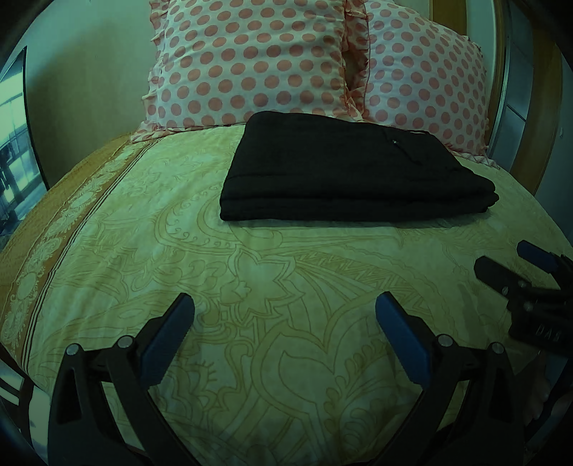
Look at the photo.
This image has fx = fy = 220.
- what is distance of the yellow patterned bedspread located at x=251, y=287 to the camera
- Relative to the camera, the yellow patterned bedspread located at x=251, y=287 sits at a depth of 0.135 metres.
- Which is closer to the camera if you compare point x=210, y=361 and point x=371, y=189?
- Between point x=210, y=361 and point x=371, y=189, the one more in the foreground is point x=210, y=361.
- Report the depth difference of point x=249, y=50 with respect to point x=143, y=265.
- Depth-wise, point x=249, y=50 exceeds point x=143, y=265 by 0.170 metres.
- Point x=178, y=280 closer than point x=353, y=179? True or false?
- true
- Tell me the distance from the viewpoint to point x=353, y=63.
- In camera coordinates, point x=353, y=63 has a depth of 0.411 metres.
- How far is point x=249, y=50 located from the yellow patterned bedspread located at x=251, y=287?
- The direct distance between point x=249, y=50 and the yellow patterned bedspread located at x=251, y=287 works out to 0.431 metres.
